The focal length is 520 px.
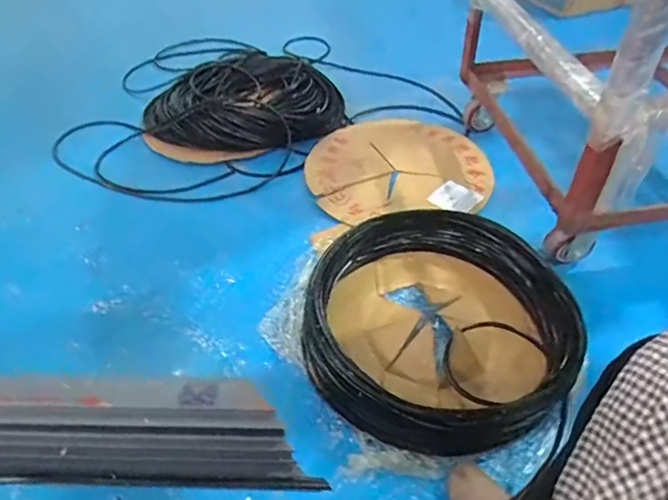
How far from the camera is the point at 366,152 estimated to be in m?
1.348

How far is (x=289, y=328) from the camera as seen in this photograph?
0.999m

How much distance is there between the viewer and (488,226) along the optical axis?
1.031 metres

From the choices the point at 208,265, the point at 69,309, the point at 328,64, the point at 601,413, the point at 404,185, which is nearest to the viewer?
the point at 601,413

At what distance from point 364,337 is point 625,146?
21.37 inches

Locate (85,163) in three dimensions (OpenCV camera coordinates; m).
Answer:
(-0.693, -0.240, 1.444)

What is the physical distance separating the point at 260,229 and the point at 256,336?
0.317m

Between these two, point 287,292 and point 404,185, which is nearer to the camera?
point 287,292

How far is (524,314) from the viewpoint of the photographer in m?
0.990

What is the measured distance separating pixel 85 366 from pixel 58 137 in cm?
97.8

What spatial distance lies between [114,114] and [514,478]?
57.89 inches

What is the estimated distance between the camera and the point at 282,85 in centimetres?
155.5

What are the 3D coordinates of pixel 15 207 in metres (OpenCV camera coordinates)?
(-0.785, -0.104, 1.276)

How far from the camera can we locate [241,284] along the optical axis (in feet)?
3.561

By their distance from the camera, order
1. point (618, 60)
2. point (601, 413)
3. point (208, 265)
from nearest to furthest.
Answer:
1. point (601, 413)
2. point (618, 60)
3. point (208, 265)

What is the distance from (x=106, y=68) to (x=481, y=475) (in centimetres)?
171.8

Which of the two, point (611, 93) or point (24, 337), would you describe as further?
point (24, 337)

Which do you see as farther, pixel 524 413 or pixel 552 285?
pixel 552 285

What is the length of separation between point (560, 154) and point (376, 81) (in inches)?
24.67

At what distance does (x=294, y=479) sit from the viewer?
0.367 metres

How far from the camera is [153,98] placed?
62.73 inches

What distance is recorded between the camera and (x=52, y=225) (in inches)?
47.43

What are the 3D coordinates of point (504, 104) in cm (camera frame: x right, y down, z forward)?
(48.2, -41.0, 146.0)
